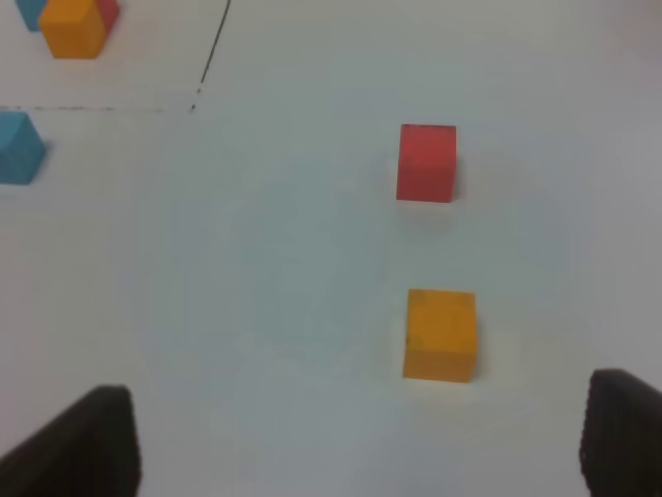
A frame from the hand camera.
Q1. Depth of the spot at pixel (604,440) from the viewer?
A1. Roughly 111 millimetres from the viewpoint.

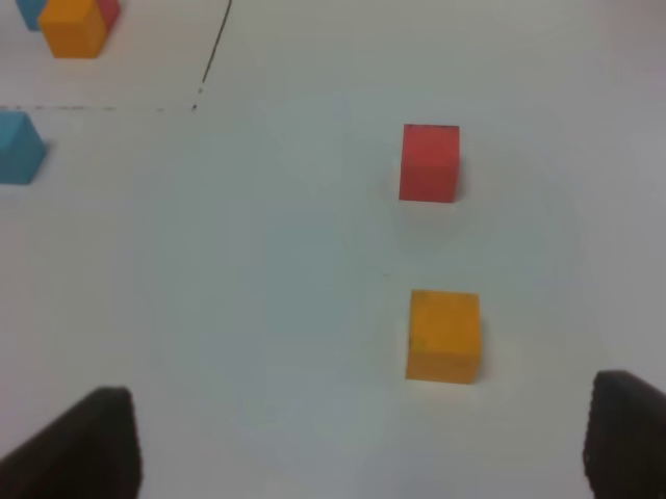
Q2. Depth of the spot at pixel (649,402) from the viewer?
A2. Roughly 101 millimetres from the viewpoint.

